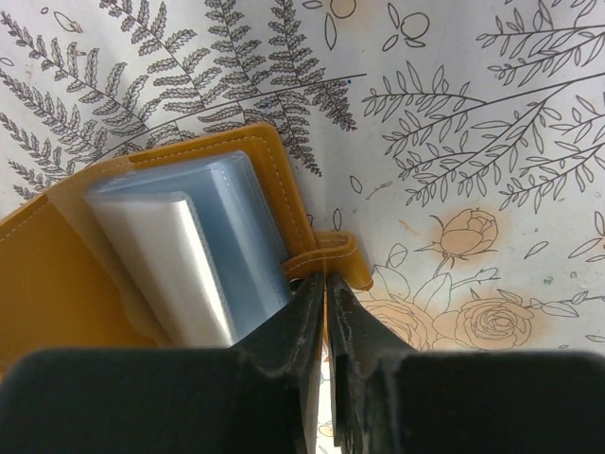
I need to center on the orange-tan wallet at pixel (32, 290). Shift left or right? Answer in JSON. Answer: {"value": "left"}
